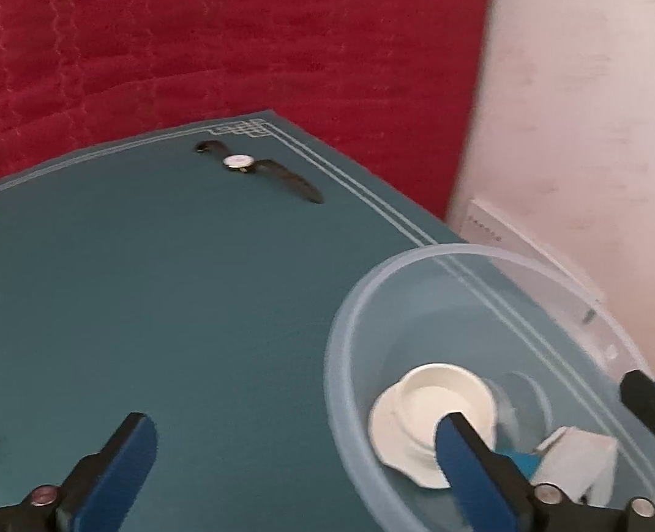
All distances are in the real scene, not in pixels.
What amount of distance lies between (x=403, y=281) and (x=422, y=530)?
143 mm

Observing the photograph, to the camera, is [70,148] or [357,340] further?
[70,148]

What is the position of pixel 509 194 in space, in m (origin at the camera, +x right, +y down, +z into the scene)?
(0.418, -0.173, 0.793)

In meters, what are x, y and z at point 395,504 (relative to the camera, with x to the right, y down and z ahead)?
(0.026, 0.084, 0.115)

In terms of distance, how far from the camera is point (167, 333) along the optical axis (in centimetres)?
20.4

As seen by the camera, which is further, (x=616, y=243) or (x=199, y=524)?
(x=616, y=243)

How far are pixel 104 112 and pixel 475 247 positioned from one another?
47.2cm

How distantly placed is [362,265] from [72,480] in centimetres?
23.4

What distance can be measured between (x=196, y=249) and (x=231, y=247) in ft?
0.086

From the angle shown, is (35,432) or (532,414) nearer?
(35,432)

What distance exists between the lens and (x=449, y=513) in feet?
0.452

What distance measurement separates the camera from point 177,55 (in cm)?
42.8

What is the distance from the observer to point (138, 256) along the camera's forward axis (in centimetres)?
25.6

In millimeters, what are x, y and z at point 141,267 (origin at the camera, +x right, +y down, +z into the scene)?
(-132, -1, 247)

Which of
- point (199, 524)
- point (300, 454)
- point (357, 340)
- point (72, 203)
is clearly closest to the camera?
point (199, 524)

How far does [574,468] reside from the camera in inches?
4.96

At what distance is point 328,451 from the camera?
0.161 meters

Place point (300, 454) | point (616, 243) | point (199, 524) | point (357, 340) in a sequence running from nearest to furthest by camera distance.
point (199, 524)
point (300, 454)
point (357, 340)
point (616, 243)

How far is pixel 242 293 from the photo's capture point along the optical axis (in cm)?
23.8

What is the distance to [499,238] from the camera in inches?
32.89

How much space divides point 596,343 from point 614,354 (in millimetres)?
18

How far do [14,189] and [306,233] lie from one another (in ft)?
1.184

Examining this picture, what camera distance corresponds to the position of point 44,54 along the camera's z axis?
322 mm
